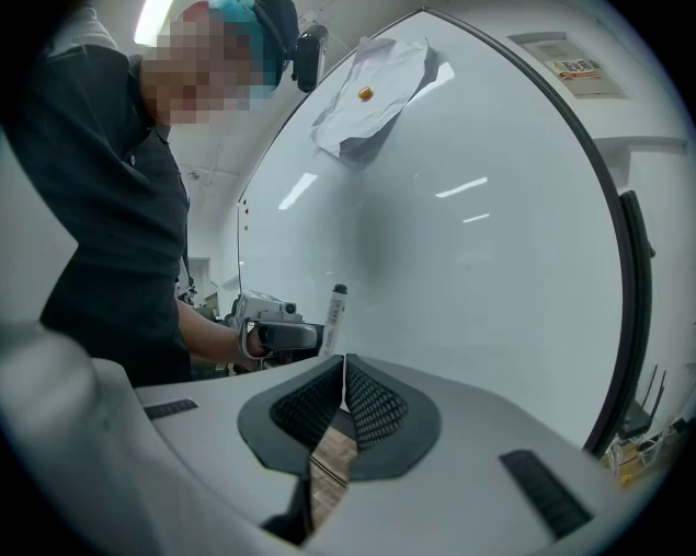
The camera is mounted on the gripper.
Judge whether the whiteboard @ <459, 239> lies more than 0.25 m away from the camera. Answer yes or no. no
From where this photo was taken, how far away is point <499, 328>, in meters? 0.136 m
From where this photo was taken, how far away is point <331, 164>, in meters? 0.295 m
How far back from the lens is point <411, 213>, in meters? 0.198 m
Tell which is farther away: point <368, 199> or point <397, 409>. point <368, 199>
